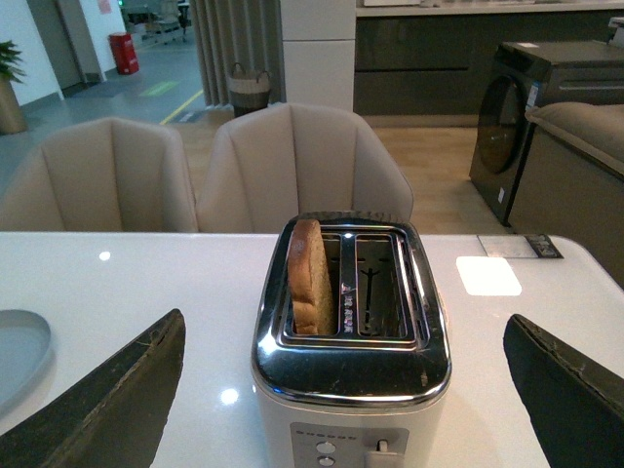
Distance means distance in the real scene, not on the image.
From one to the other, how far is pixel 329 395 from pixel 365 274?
20.3cm

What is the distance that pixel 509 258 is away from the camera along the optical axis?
692mm

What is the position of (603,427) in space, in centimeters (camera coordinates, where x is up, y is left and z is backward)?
(-3.5, -5.3, -7.1)

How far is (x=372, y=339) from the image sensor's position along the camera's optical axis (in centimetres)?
29.5

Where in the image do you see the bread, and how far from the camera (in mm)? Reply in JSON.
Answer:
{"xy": [310, 278], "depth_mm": 310}

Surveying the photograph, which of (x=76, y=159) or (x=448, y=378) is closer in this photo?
(x=448, y=378)

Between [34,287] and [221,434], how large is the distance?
0.45m

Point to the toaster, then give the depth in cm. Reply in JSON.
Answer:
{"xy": [351, 332], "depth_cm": 30.2}

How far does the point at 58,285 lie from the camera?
0.65 metres

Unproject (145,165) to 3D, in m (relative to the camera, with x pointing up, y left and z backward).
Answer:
(0.163, 0.370, -0.861)

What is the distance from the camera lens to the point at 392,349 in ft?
0.94

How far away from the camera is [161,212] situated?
0.87 meters

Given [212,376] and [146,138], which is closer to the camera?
[212,376]

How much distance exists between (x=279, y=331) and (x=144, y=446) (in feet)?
0.74

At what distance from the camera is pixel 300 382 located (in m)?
0.27

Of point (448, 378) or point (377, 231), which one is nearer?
point (448, 378)

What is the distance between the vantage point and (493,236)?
29.38 inches

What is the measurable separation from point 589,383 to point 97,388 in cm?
9.3

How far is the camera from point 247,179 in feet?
2.93
